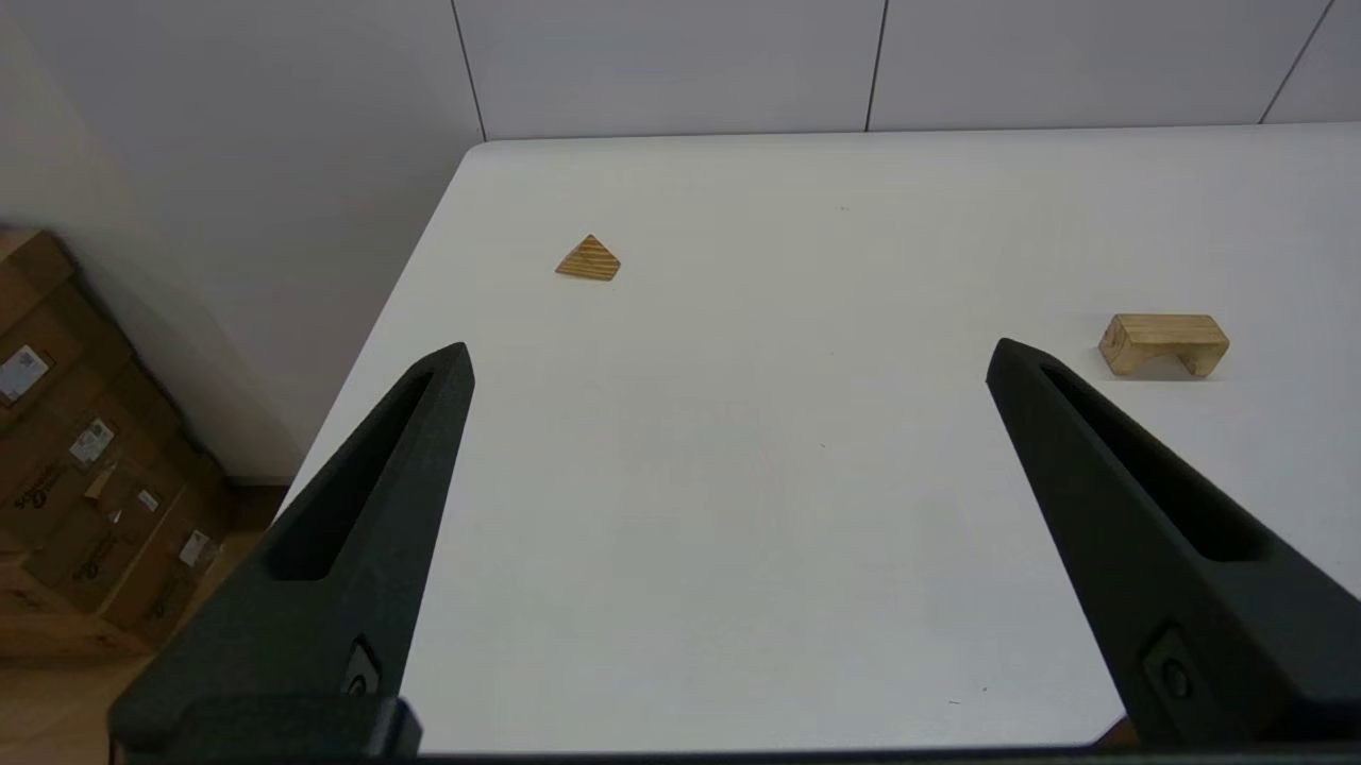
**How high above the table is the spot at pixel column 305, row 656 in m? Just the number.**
0.256

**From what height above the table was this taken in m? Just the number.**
0.319

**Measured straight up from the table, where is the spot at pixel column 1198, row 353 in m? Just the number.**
0.025

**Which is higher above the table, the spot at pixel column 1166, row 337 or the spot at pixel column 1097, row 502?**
spot at pixel column 1097, row 502

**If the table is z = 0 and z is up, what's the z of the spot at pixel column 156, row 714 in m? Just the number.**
0.258

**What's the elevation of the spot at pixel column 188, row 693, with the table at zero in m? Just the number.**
0.258

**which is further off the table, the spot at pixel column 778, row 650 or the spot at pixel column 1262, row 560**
spot at pixel column 1262, row 560

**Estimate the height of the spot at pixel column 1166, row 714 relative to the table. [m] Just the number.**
0.237

